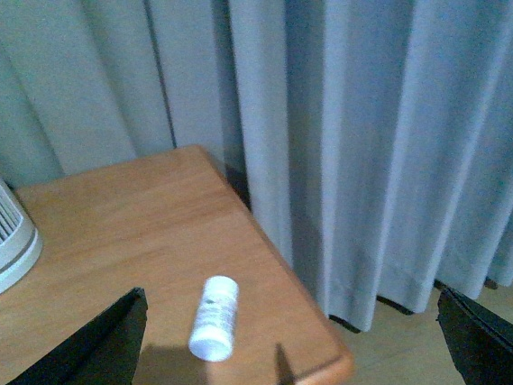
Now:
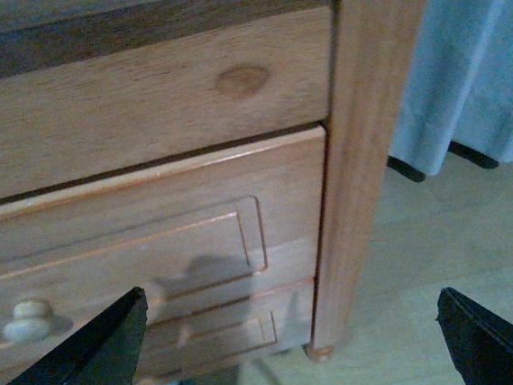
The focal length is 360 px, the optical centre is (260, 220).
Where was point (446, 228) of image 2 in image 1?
[386, 376]
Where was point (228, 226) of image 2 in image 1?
out of view
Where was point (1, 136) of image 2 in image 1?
out of view
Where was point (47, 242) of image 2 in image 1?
out of view
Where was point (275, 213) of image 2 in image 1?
out of view
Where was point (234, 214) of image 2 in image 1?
out of view
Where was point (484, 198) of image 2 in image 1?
[411, 343]
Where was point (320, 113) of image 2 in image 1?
out of view
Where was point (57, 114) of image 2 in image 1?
out of view
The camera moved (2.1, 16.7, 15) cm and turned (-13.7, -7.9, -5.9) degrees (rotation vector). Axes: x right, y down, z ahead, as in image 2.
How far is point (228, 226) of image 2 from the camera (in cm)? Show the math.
In image 1: out of view, so can't triangulate
Estimated depth ~ 21.2 cm
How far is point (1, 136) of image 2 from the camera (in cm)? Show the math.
In image 1: out of view, so can't triangulate
Estimated depth ~ 13.4 cm
